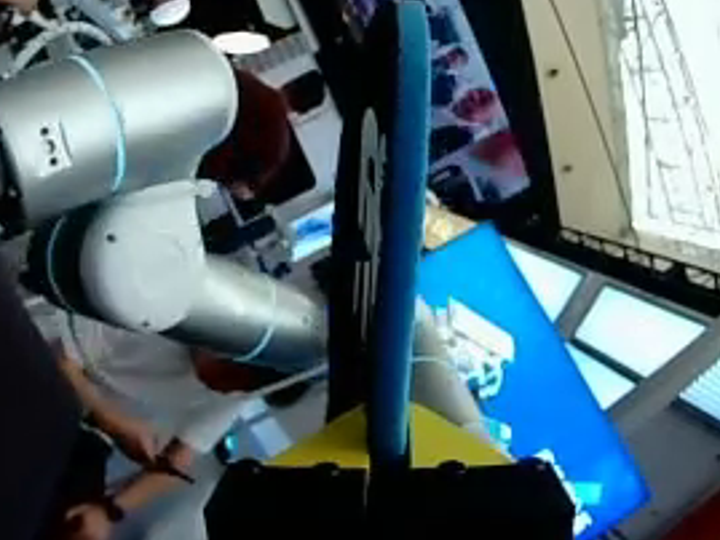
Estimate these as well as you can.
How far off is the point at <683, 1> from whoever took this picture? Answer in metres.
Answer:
4.372 metres
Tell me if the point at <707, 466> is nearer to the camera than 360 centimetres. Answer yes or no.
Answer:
yes
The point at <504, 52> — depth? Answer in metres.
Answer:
6.275 metres
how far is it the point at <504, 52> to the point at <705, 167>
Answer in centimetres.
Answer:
277.8 centimetres
